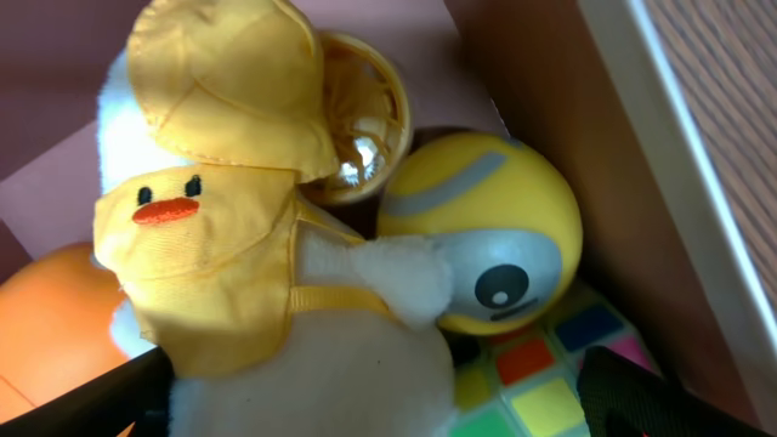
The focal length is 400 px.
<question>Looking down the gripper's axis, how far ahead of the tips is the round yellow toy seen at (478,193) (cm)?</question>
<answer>The round yellow toy seen at (478,193): 2.4 cm.</answer>
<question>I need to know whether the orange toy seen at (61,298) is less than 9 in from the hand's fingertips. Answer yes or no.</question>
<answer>Yes.</answer>
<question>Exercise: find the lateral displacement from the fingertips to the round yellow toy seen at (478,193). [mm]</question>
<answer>24 mm right, roughly.</answer>
